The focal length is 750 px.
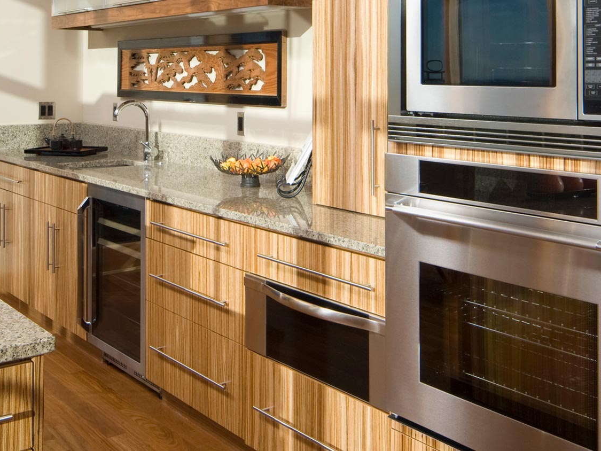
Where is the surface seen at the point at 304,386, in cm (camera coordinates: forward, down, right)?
(227, 49, 1)

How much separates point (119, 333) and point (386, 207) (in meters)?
1.78

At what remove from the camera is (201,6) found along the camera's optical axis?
3.11 metres

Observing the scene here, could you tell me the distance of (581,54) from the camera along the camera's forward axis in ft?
4.92

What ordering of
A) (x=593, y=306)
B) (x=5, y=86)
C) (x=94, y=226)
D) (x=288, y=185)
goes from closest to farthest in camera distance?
1. (x=593, y=306)
2. (x=288, y=185)
3. (x=94, y=226)
4. (x=5, y=86)

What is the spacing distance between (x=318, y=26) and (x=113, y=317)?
1.67m

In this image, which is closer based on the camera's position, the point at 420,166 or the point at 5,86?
the point at 420,166

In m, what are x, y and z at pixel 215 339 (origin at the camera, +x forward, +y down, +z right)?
(2.64, 0.40, -0.30)

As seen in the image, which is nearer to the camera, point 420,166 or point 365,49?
point 420,166

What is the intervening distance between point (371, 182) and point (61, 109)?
3178 mm

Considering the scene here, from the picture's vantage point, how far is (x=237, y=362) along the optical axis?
2.54m

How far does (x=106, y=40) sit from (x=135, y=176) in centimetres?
156

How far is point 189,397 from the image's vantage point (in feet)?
9.27

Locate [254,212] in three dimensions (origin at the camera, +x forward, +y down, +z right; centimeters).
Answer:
(247, -4, -15)

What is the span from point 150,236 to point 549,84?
1.84m

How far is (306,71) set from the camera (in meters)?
3.12

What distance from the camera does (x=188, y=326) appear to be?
279cm

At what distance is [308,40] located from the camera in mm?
3104

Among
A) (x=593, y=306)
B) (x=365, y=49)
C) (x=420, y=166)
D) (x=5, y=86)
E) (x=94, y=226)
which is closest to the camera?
(x=593, y=306)

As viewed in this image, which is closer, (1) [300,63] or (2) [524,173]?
(2) [524,173]

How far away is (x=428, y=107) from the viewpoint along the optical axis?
187 cm

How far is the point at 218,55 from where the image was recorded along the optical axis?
3565 millimetres

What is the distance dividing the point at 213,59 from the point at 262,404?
1.83 meters
